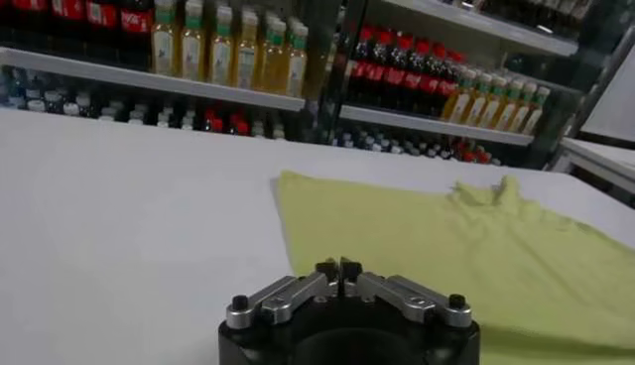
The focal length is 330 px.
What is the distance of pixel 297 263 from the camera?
29.5 centimetres

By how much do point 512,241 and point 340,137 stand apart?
888 millimetres

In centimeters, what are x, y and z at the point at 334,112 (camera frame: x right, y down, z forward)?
(5.0, -22.1, 96.6)

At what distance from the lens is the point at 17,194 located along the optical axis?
0.28 m

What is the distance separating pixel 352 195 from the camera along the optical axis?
1.385ft

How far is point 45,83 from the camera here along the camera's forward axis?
958mm

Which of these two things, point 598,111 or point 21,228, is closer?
point 21,228

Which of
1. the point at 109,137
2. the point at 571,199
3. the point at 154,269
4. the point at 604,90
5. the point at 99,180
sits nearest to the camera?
the point at 154,269

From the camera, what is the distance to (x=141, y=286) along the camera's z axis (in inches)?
9.34

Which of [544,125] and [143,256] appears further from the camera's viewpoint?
[544,125]

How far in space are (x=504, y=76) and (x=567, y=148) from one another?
13.57 inches

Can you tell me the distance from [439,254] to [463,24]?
3.162ft

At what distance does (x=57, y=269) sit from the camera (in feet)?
0.76

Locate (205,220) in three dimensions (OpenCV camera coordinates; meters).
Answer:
(-0.108, 0.032, 0.316)

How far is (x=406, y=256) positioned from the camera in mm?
341

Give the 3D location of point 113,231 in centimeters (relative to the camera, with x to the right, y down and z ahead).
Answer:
(-17.3, 3.7, 27.5)

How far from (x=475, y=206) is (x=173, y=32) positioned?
0.83m

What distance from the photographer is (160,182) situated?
1.145ft

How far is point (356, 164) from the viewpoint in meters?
0.51

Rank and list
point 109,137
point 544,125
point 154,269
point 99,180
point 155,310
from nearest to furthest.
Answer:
point 155,310 < point 154,269 < point 99,180 < point 109,137 < point 544,125

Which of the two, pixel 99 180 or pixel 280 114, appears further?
pixel 280 114

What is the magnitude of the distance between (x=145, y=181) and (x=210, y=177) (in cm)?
6.9

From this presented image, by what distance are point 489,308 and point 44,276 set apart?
36.3cm
